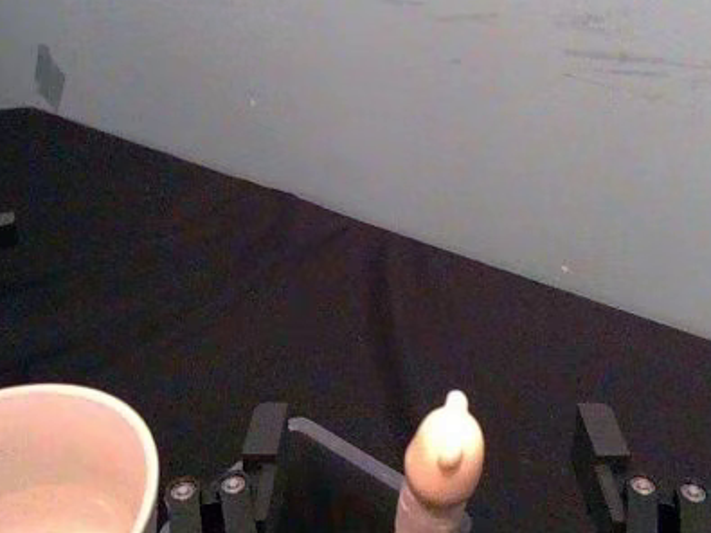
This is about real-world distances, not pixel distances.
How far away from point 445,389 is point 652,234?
15.5cm

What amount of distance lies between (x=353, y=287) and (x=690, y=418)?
22.1 centimetres

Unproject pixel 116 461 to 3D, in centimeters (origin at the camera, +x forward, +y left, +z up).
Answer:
(30.7, 9.8, -8.0)

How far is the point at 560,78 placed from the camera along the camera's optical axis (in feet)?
1.325

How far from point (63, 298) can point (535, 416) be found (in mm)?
324

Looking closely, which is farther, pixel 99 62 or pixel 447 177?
pixel 99 62

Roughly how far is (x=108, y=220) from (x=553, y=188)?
0.360 meters

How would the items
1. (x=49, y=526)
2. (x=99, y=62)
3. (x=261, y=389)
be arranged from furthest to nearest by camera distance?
(x=99, y=62) > (x=261, y=389) > (x=49, y=526)

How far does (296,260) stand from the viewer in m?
0.516

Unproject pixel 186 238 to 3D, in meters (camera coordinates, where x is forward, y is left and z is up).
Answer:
(0.555, 0.129, 0.022)

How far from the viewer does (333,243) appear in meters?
0.532

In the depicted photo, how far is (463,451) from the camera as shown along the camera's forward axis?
151mm

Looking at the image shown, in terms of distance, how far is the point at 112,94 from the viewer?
730mm

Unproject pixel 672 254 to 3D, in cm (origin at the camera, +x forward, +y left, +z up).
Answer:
(41.2, -18.9, 0.7)

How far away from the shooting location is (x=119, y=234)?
0.570 m

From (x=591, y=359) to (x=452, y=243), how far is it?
151 millimetres

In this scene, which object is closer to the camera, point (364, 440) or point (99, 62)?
point (364, 440)

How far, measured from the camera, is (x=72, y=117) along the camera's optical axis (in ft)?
2.639

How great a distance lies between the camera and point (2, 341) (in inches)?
18.23

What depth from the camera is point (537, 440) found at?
362 mm

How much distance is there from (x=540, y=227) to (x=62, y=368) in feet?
1.017

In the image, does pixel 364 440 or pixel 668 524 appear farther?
pixel 364 440

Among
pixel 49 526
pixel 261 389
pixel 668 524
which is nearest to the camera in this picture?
pixel 668 524
